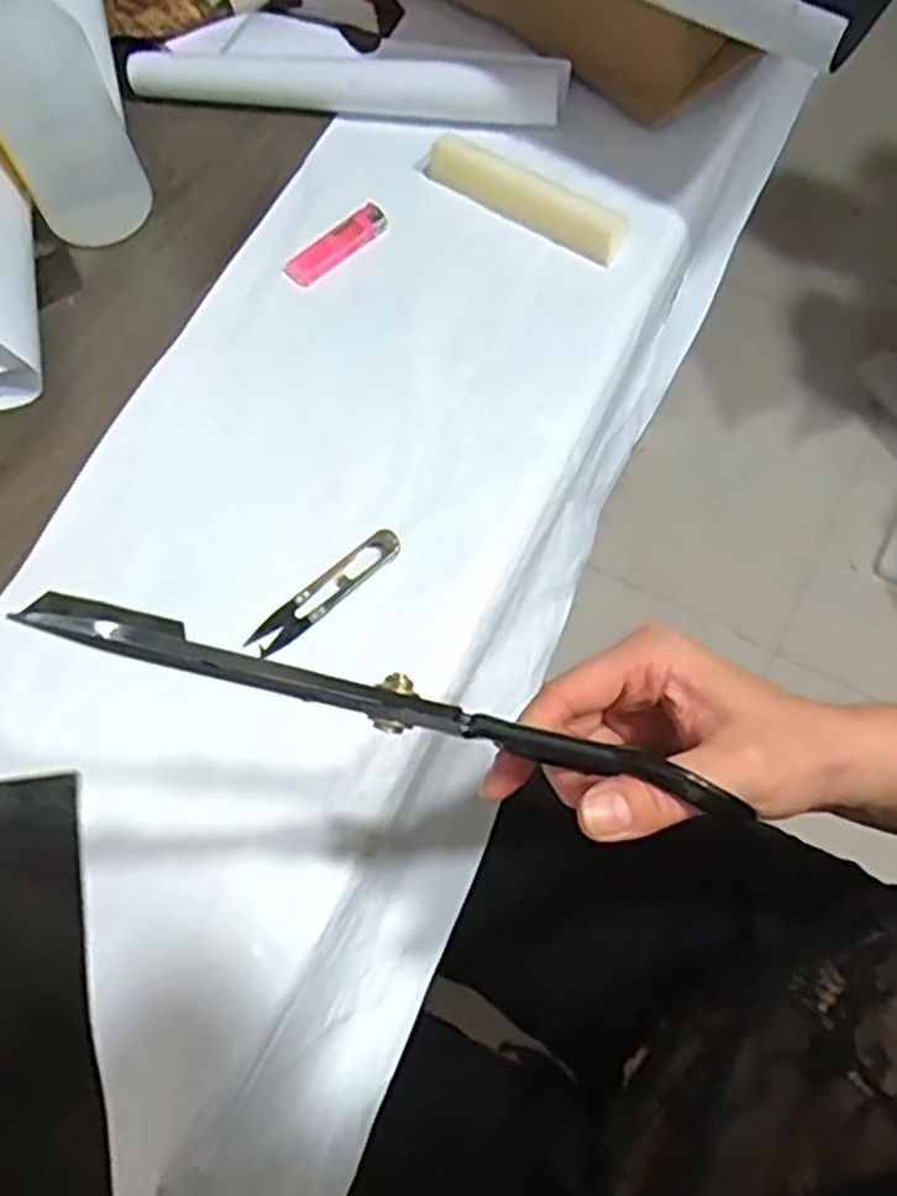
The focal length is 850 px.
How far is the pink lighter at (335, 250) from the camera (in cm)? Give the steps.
Endpoints: (290, 280), (383, 212)
Actual size ≈ 7.9 cm
Size in pixels = √((383 − 290)² + (280 − 212)²) = 115 px
Distance from the camera = focal length × actual size / size in pixels = 850 × 7.9 / 115 = 58.4 cm
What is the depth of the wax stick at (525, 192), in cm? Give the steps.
Endpoints: (430, 149), (620, 244)
Actual size ≈ 14.4 cm
Size in pixels = √((620 − 430)² + (244 − 149)²) = 212 px
Distance from the camera = focal length × actual size / size in pixels = 850 × 14.4 / 212 = 57.7 cm
